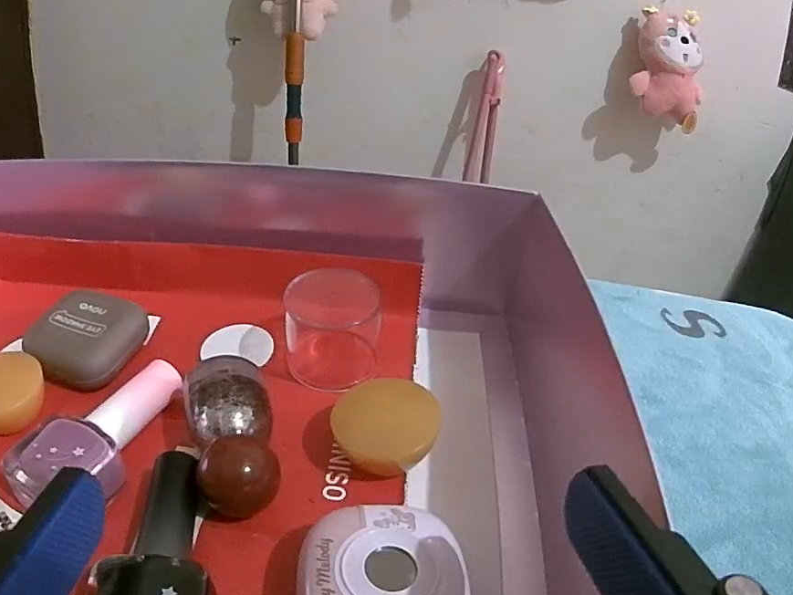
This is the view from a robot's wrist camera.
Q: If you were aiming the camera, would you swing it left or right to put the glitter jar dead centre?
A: left
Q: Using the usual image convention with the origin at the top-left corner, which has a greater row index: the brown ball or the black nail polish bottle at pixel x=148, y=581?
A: the black nail polish bottle
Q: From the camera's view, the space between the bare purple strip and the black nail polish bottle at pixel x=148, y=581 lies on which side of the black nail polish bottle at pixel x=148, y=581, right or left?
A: right
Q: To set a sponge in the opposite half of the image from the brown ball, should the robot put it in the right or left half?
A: right
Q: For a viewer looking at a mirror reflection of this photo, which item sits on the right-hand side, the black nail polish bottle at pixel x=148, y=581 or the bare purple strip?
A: the black nail polish bottle
